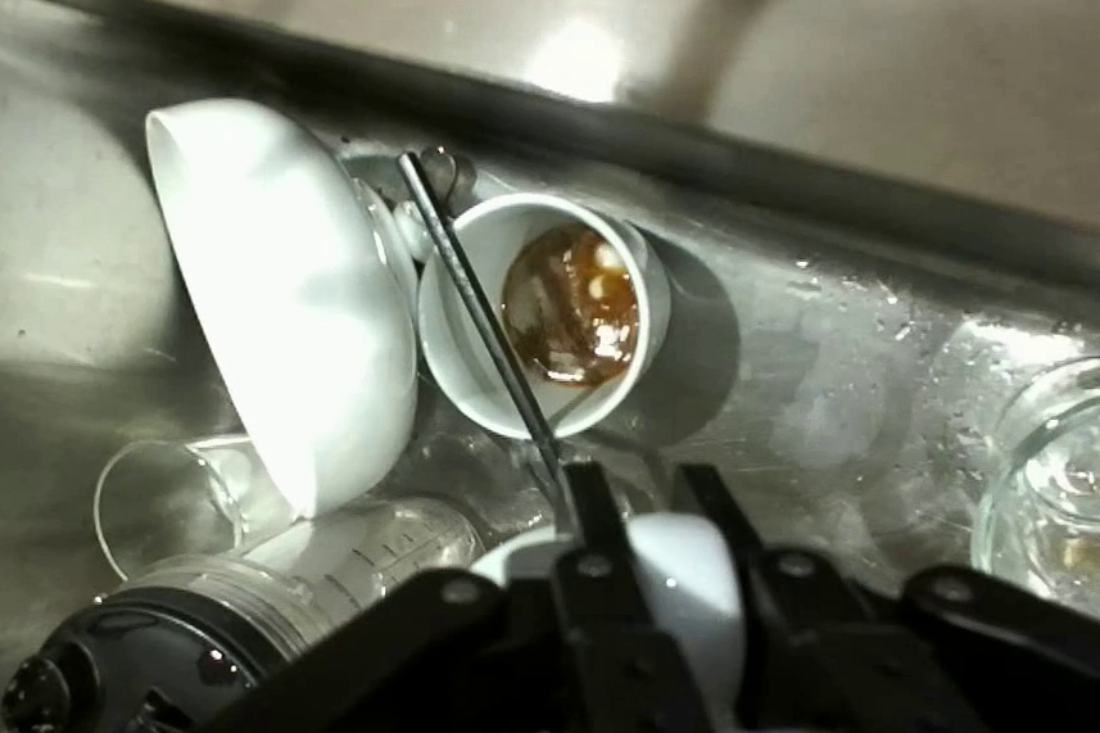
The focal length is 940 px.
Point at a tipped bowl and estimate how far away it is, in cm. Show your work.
Location: (293, 312)
Edge pixels: (228, 98), (381, 480)
Span in the image = √((381 - 228)² + (480 - 98)²) = 412 px
Real span ≈ 14.2 cm
Depth = focal length × real span / span in the image = 940 × 14.2 / 412 = 32.4 cm
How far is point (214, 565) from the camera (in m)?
0.290
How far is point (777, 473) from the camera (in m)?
0.389
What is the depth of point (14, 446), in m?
0.379
